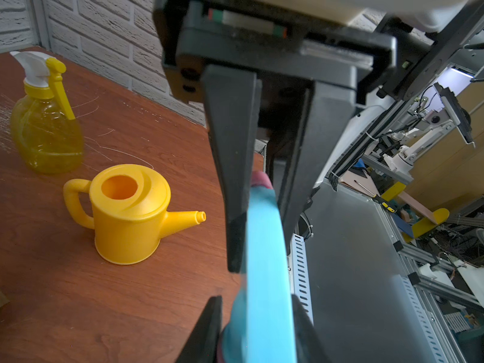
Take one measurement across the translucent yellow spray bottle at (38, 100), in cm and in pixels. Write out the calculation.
Actual span: about 17.6 cm
Opposite edges: (26, 51), (56, 172)
Span in pixels = sqrt((56 - 26)^2 + (172 - 51)^2) = 125 px
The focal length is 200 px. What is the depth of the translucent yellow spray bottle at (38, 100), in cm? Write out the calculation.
Distance = focal length * actual span / span in pixels = 200 * 17.6 / 125 = 28.2 cm
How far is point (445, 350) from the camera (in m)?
0.504
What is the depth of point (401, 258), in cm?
67.7
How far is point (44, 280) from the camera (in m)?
0.269
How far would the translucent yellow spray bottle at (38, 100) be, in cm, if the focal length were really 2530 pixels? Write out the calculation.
Distance = focal length * actual span / span in pixels = 2530 * 17.6 / 125 = 356.2 cm
